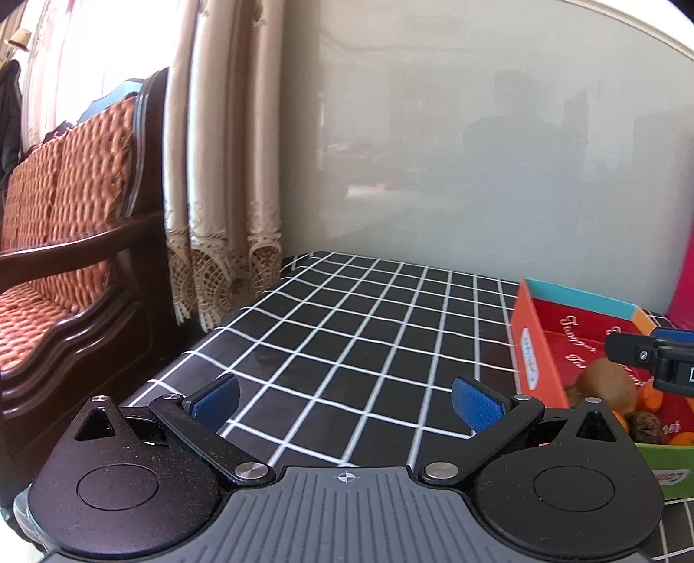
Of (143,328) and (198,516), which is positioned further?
(143,328)

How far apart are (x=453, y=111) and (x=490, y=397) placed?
497mm

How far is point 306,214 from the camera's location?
1.972ft

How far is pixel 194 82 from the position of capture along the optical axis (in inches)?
15.32

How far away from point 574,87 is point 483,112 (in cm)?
18.0

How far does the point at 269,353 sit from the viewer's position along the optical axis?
0.277 m

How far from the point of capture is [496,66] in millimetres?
384

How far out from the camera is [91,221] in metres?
0.540

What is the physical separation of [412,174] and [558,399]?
17.58 inches

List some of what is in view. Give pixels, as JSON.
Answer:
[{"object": "cushioned wooden bench", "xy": [64, 242]}, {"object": "lace-edged curtain", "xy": [221, 173]}]

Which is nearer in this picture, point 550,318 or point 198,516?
point 198,516

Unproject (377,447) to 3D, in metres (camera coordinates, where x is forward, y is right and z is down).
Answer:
(0.189, 0.019, 0.094)

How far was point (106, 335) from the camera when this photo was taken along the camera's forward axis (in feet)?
1.620

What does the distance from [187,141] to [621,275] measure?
2.570 ft

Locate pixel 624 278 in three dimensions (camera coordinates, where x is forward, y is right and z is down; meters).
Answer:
(0.426, 0.503, -0.037)

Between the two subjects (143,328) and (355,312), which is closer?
(355,312)

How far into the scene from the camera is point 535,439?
0.079 m

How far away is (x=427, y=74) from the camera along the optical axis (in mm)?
430
